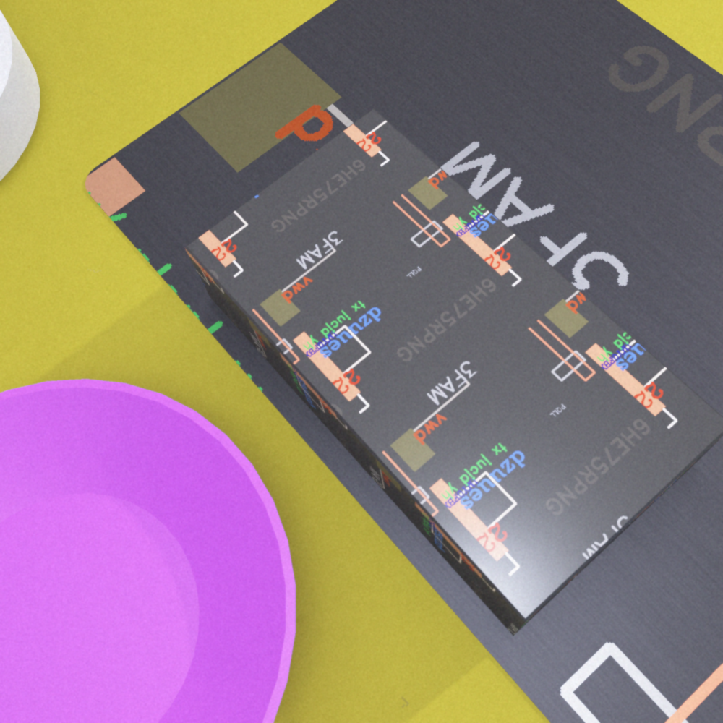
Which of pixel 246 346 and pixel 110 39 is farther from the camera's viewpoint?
pixel 110 39

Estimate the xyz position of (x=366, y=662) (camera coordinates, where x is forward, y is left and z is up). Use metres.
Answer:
(0.273, -0.002, -0.097)

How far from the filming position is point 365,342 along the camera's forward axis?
10.81 inches

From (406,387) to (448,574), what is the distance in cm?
6.6

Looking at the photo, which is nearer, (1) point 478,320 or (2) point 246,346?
(1) point 478,320

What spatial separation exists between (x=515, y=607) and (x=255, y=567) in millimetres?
84

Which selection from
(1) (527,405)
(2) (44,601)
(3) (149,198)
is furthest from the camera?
(3) (149,198)

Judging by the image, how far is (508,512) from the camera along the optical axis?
249 mm

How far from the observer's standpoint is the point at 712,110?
1.138ft

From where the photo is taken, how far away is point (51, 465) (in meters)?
0.298

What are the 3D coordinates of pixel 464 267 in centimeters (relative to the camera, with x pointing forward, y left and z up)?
(28.3, -3.4, 3.1)

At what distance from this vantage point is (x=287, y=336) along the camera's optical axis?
10.93 inches

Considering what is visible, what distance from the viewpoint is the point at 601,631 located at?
10.64 inches

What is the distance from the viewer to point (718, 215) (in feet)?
1.073

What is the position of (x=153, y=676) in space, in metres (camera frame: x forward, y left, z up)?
(0.272, 0.067, -0.101)

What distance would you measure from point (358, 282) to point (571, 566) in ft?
0.370

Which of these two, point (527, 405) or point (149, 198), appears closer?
point (527, 405)

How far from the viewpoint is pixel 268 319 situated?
28.1cm

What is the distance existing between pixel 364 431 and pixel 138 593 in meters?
0.096

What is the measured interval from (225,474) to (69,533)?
0.203 feet

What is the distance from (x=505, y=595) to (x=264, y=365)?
0.416 ft

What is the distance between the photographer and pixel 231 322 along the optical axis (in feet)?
1.066

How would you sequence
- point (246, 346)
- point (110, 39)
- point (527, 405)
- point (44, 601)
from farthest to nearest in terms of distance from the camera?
point (110, 39) → point (246, 346) → point (44, 601) → point (527, 405)
